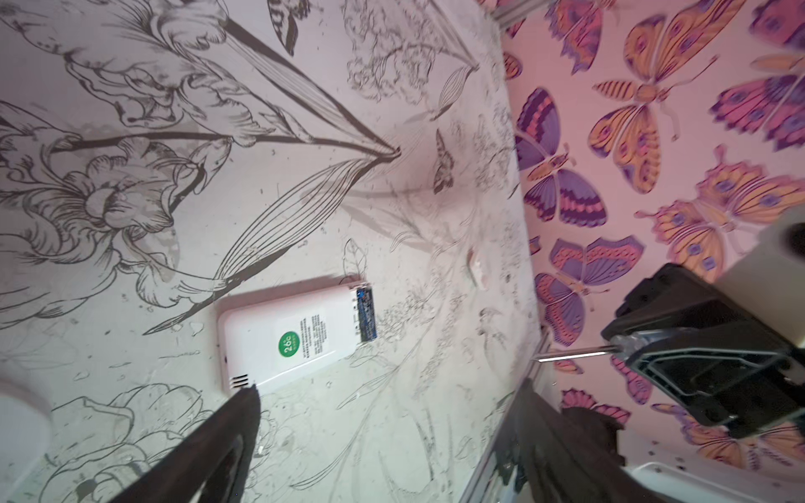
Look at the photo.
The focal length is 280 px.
In the photo, the green sticker @ <289, 341> is found to the left of the gripper.
The depth of the green sticker @ <289, 341> is 194mm.
